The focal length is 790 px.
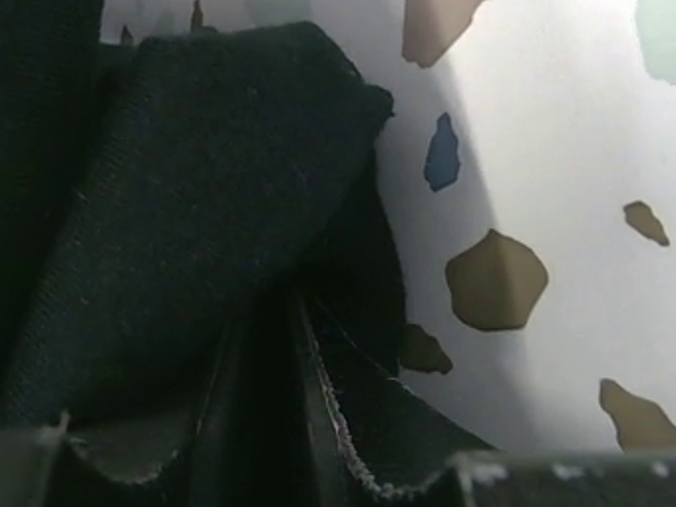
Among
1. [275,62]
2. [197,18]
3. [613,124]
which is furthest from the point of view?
[197,18]

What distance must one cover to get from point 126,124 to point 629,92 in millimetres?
66

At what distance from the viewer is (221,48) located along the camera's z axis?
0.115 m

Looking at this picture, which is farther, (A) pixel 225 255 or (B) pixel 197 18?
(B) pixel 197 18

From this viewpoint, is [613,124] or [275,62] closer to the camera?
[613,124]

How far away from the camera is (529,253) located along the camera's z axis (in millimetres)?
111

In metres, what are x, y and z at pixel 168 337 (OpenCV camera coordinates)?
(-0.023, 0.011, 0.104)

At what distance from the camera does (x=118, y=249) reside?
10.3cm

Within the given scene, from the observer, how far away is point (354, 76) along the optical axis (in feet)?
0.407

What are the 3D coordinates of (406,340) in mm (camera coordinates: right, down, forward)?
(11, 15, 135)

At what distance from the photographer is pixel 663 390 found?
10.0 centimetres

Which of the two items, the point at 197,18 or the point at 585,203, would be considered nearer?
the point at 585,203

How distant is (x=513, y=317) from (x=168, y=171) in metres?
0.054

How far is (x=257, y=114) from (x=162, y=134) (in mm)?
14

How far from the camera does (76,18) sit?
0.324 ft

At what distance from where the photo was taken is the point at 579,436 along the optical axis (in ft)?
0.364

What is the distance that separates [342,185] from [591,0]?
0.043m

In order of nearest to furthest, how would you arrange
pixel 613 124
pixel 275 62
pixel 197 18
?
pixel 613 124 → pixel 275 62 → pixel 197 18

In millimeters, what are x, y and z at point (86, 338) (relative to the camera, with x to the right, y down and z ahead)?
(-32, 11, 99)

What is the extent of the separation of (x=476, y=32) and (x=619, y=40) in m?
0.022

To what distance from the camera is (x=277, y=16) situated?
0.143 m

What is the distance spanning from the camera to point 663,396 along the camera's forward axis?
10.0 cm
